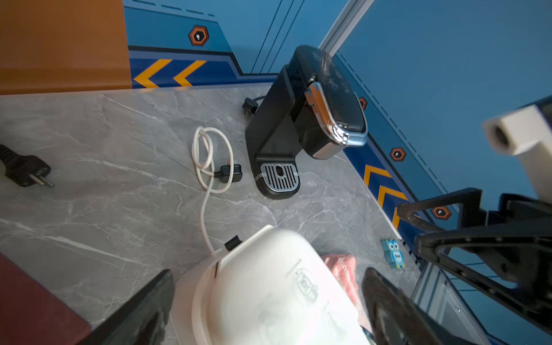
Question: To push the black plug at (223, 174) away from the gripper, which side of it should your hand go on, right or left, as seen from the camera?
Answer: Right.

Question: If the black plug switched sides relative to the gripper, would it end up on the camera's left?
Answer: No.

